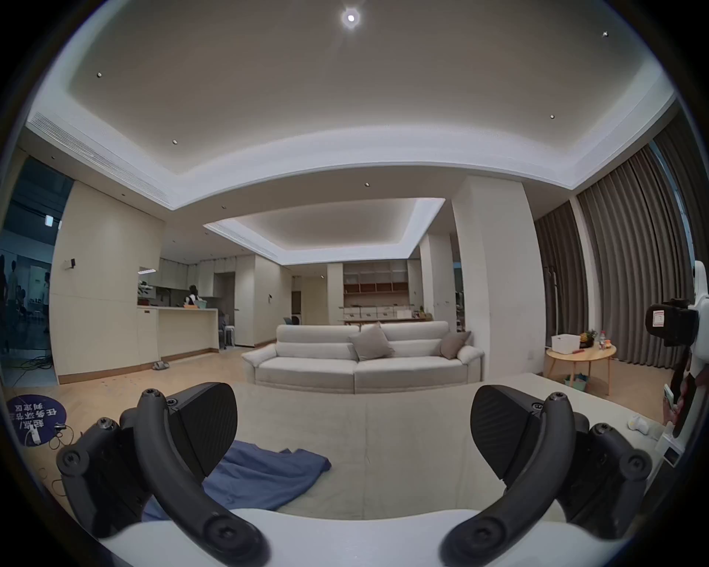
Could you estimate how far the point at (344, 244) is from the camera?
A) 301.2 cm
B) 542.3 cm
B)

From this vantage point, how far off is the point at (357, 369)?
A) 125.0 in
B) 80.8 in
B)

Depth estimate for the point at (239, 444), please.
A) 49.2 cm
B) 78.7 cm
A)

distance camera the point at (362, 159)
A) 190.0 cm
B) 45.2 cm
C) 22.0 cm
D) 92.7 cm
A)

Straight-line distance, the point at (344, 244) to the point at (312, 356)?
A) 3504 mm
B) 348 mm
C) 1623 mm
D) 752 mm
A)

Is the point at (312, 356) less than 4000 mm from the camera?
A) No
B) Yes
B)

